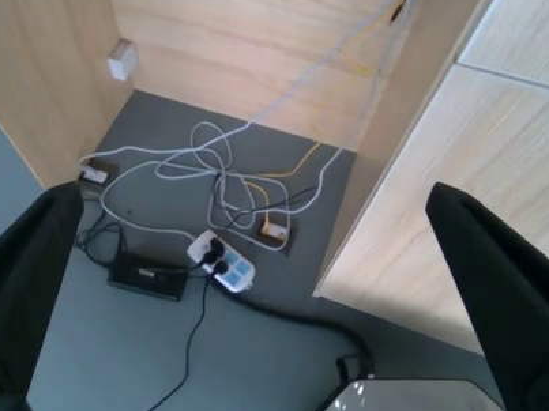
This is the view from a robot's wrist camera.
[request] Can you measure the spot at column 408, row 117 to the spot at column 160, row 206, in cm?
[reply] 71.1 centimetres
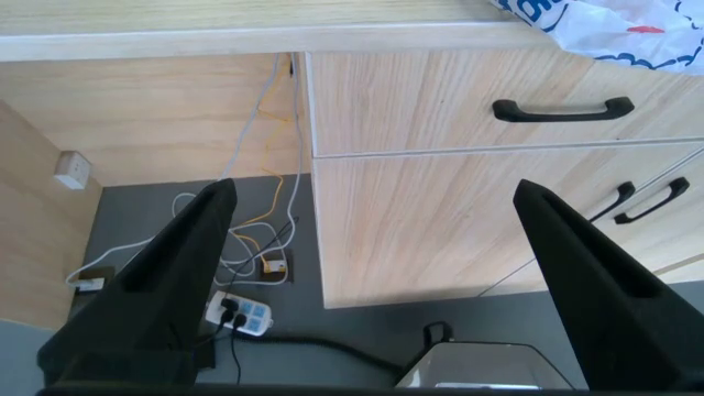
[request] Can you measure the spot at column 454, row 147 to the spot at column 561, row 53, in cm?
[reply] 12.2 centimetres
